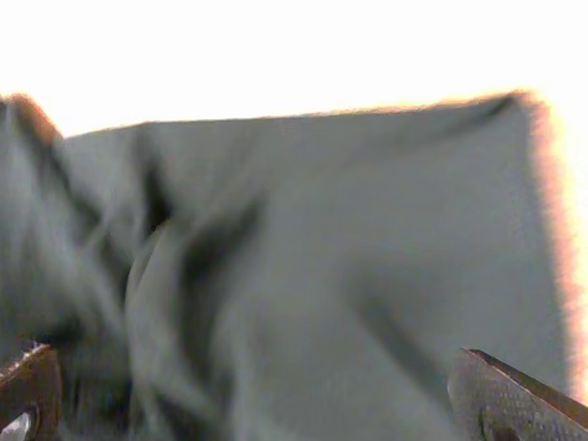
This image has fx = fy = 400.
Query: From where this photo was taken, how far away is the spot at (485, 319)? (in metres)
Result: 0.147
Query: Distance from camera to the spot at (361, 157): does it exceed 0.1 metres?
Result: Yes
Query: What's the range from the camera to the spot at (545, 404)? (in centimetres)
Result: 7.0
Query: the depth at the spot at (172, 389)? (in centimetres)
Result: 20.1
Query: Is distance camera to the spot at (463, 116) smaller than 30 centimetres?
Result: Yes
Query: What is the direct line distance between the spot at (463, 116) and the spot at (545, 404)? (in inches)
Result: 3.8
